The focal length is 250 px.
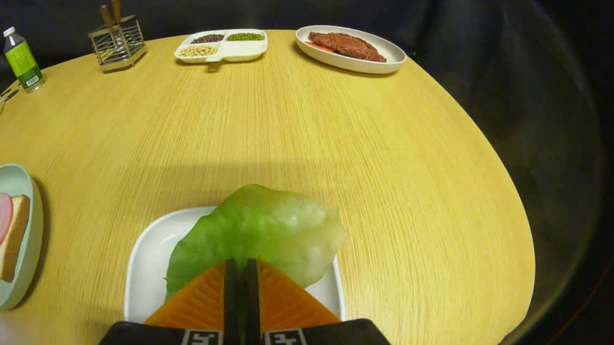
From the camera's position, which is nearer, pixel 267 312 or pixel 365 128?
pixel 267 312

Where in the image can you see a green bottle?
[22, 60]

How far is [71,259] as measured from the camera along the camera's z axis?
0.122m

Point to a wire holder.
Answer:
(117, 41)

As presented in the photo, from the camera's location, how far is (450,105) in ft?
1.092

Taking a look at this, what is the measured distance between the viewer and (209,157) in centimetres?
21.6

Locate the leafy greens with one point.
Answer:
(257, 233)

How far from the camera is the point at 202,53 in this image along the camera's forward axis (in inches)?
13.43

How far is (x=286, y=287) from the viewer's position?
4.32 inches

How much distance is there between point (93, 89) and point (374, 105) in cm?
46.3

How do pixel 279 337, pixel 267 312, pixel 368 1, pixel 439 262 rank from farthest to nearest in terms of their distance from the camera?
1. pixel 368 1
2. pixel 439 262
3. pixel 267 312
4. pixel 279 337

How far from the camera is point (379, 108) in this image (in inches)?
11.66

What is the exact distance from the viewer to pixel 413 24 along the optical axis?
62.4 centimetres

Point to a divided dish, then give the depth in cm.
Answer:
(221, 46), 35.4 cm

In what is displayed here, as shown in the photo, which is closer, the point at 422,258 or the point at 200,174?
the point at 422,258

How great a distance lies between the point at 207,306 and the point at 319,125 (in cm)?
22.2

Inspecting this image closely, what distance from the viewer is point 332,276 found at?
0.148 m

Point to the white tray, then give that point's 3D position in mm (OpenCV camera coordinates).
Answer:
[148,264], at (-105, 76, 134)

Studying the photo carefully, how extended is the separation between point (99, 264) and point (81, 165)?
5.49 inches

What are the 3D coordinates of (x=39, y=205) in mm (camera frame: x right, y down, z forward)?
(-242, 39, 124)

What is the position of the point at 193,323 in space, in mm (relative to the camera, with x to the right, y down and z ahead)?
(-38, 68, 71)

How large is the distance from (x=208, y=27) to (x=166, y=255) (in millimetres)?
629
